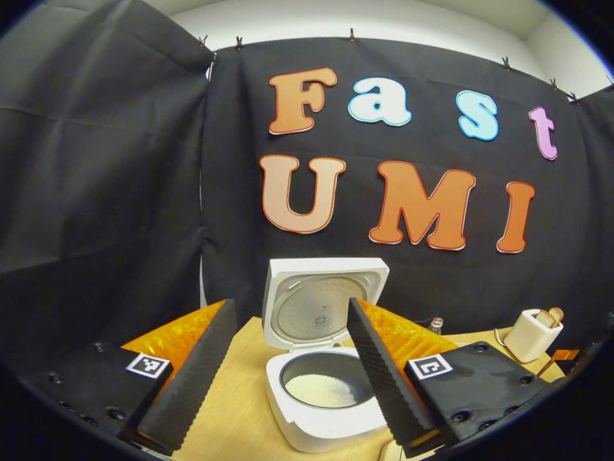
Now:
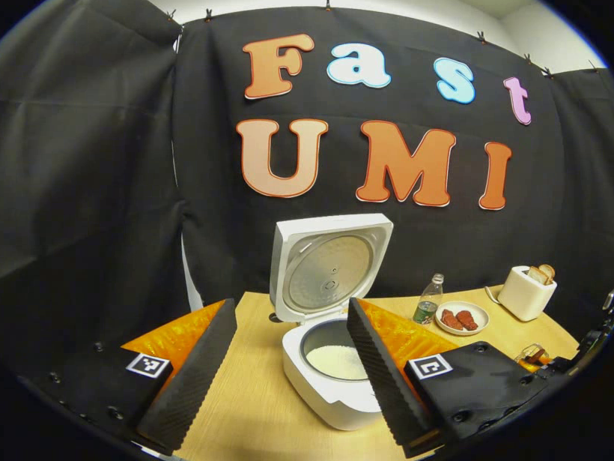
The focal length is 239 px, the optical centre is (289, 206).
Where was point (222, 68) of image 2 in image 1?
[250, 100]
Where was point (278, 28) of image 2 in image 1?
[303, 60]
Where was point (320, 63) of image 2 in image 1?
[341, 99]
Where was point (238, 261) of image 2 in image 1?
[253, 287]
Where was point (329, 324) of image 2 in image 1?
[316, 355]
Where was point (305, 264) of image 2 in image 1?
[295, 299]
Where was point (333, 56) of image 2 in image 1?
[355, 92]
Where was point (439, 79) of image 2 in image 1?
[461, 114]
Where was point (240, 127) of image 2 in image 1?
[263, 161]
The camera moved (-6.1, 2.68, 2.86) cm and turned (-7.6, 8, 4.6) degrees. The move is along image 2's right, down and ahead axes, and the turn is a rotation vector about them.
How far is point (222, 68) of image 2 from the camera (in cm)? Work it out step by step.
Match in image 1: (250, 100)
Lens distortion: too large to triangulate
Depth by eye: about 78.7 cm
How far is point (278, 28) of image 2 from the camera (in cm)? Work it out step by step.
Match in image 1: (303, 60)
Lens distortion: too large to triangulate
Depth by eye: about 71.5 cm
